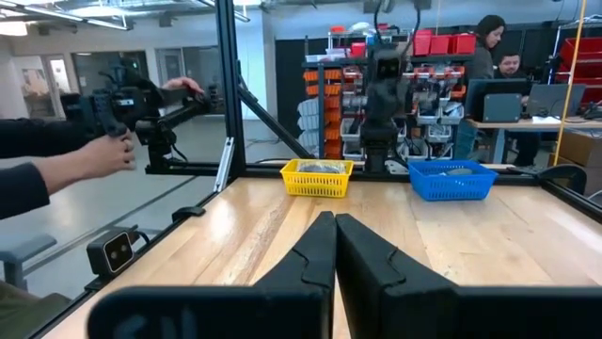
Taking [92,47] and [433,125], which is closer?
[433,125]

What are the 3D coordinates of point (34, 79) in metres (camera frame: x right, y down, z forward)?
(-3.540, -1.237, 4.058)

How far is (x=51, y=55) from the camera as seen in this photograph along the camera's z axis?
404.7 centimetres

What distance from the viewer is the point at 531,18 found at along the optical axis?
3337mm

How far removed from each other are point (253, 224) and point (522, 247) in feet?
1.414

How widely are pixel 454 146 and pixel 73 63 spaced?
4.772 m

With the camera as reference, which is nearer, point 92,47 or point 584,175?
point 584,175

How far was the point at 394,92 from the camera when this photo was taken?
55.2cm

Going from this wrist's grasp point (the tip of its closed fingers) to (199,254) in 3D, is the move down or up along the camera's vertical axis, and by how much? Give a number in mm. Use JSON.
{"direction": "down", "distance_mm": 104}

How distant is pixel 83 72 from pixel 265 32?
254.9cm

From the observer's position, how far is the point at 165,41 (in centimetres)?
418.1

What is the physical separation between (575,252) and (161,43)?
15.686 feet

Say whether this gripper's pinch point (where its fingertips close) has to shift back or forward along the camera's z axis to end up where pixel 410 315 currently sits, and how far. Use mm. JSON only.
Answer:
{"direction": "back", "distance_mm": 61}

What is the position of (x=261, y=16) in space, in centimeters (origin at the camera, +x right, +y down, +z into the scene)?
(-55.1, -212.4, 417.8)

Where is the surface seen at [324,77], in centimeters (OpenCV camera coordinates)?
(18.8, -76.4, 248.0)

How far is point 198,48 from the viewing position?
13.674ft

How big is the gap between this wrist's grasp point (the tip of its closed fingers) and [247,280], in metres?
0.329

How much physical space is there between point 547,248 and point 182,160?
0.836 m

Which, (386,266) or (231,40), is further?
(231,40)

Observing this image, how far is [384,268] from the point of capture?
66 mm

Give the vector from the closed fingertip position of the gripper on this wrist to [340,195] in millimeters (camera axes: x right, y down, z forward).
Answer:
(74, 29, 554)

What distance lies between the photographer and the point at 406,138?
2.081 metres

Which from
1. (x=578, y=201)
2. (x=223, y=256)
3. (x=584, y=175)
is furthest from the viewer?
(x=584, y=175)

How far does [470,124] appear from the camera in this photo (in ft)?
6.373

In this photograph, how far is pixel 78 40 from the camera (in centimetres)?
407.6

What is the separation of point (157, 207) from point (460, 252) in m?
2.556

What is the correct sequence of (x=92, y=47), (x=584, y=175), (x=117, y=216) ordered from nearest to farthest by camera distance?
(x=584, y=175) < (x=117, y=216) < (x=92, y=47)
